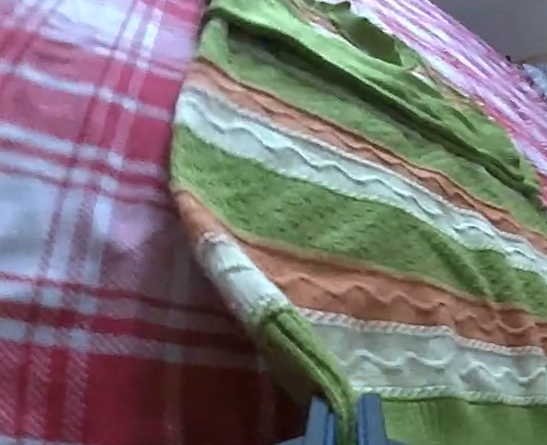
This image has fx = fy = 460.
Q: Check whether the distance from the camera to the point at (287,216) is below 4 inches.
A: no
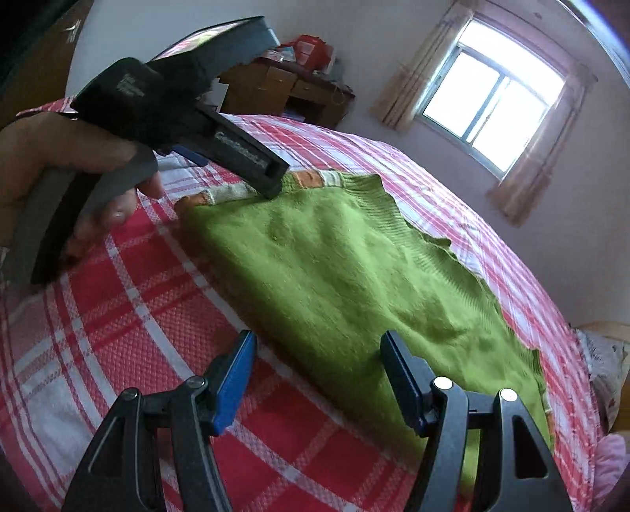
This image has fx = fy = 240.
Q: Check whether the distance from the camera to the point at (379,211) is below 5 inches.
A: no
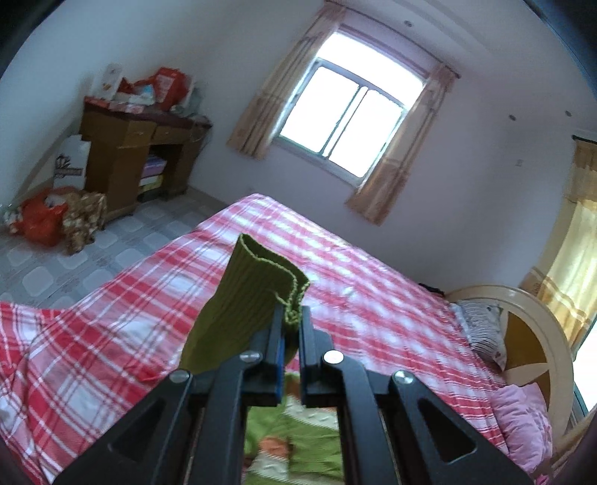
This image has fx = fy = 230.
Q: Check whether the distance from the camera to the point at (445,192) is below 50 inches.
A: no
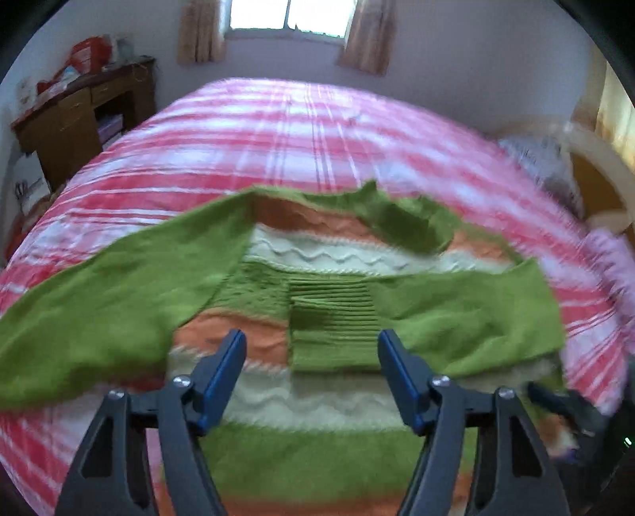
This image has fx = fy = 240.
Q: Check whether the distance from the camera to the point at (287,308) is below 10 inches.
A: yes
